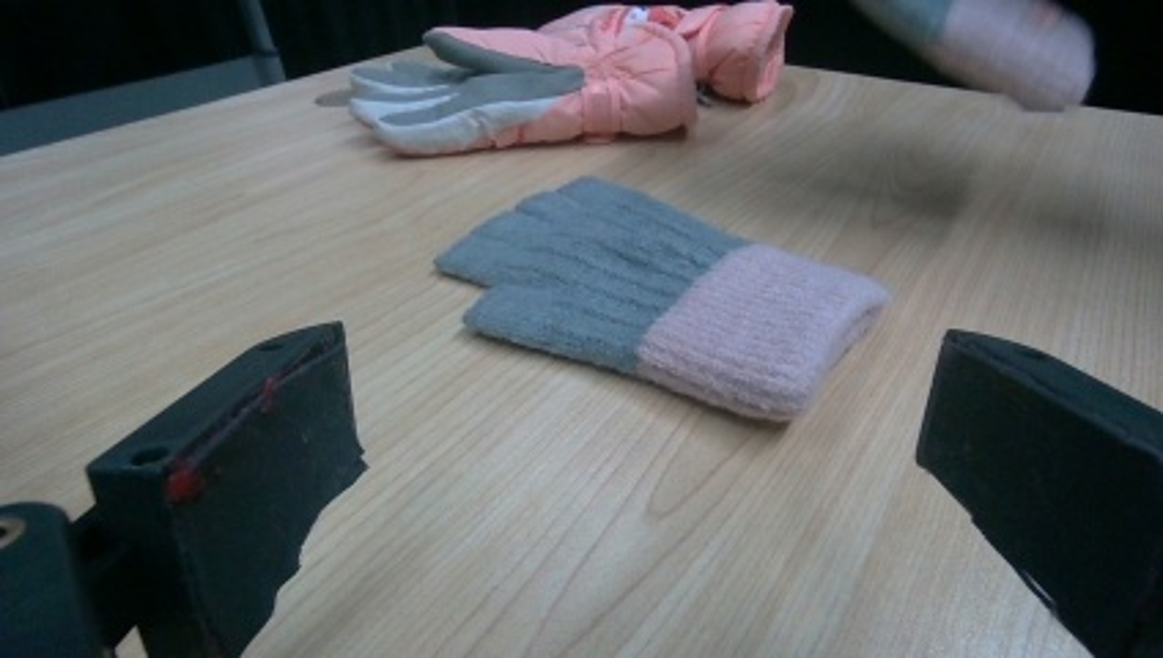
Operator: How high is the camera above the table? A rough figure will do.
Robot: 13 centimeters
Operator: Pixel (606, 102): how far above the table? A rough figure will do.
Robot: 3 centimeters
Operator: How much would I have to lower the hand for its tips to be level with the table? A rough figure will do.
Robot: 5 centimeters
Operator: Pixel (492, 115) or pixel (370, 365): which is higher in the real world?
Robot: pixel (492, 115)
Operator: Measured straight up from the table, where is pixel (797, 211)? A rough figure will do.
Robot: 0 centimeters
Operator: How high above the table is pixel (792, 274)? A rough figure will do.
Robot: 2 centimeters
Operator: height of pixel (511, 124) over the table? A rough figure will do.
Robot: 2 centimeters
